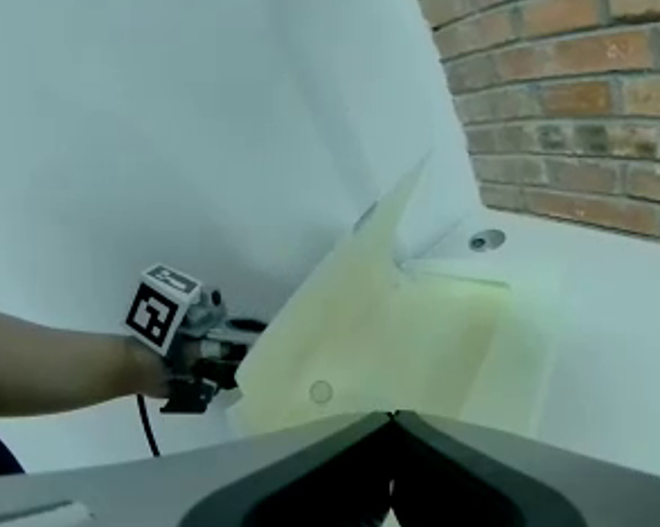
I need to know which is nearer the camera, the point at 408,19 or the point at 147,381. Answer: From the camera's viewpoint, the closer of the point at 408,19 and the point at 147,381 is the point at 147,381.
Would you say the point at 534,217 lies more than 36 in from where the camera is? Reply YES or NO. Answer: NO
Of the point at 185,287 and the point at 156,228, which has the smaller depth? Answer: For the point at 185,287 versus the point at 156,228, closer to the camera is the point at 185,287.
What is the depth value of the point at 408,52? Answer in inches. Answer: The point at 408,52 is at a depth of 19.7 in.
